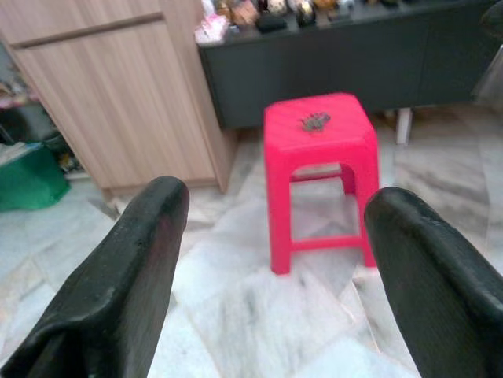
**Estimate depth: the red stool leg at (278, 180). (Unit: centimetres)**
about 79.2 cm

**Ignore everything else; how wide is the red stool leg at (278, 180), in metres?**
about 0.059 m

